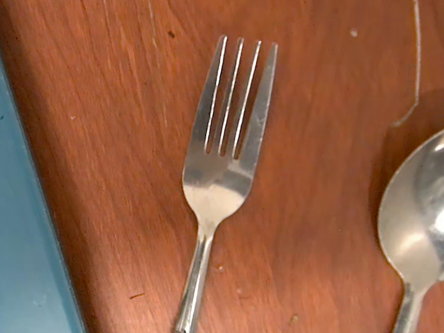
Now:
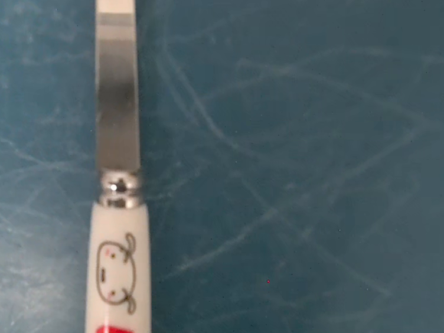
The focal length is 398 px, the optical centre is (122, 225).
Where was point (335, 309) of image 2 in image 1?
out of view
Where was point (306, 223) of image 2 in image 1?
out of view
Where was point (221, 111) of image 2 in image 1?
out of view
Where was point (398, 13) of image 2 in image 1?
out of view
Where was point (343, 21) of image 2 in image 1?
out of view
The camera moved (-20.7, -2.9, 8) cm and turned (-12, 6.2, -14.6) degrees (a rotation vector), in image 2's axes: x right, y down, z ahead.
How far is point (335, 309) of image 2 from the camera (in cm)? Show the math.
In image 1: out of view, so can't triangulate
Depth by eye ~ 8.3 cm
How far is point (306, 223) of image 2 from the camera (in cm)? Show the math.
In image 1: out of view, so can't triangulate
Depth by eye ~ 7.8 cm
